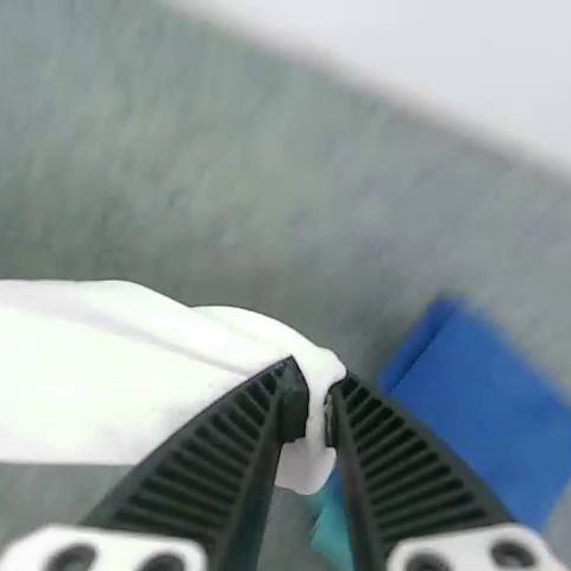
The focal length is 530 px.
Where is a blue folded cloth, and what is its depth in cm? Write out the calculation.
Pixel: (484, 399)
Opposite edges: (410, 334), (569, 482)
Size in the image = sqrt((569 - 410)^2 + (482 - 334)^2) = 217 px
True size: about 14.5 cm
Depth = focal length * true size / size in the image = 530 * 14.5 / 217 = 35.4 cm
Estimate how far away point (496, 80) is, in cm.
48.1
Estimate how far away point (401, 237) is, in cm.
45.9
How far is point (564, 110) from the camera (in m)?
0.50
